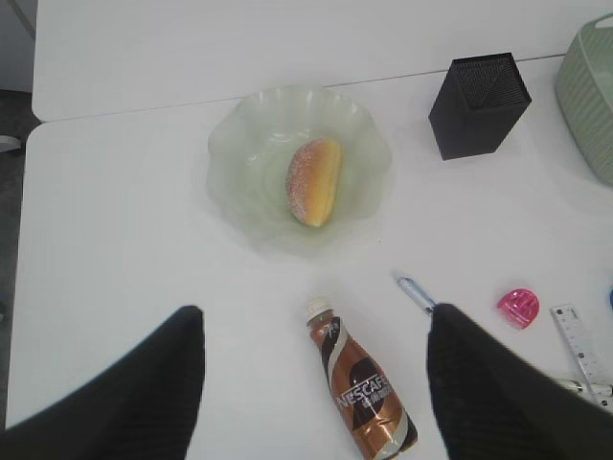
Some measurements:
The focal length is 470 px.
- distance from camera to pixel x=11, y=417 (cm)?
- 49.4 cm.
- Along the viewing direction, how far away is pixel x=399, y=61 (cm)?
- 68.7 cm.
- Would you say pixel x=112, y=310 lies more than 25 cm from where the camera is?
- Yes.
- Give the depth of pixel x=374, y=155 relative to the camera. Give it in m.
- 0.572 m.
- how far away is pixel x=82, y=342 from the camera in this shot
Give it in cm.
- 52.3 cm.
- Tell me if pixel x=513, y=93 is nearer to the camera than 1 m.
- Yes.
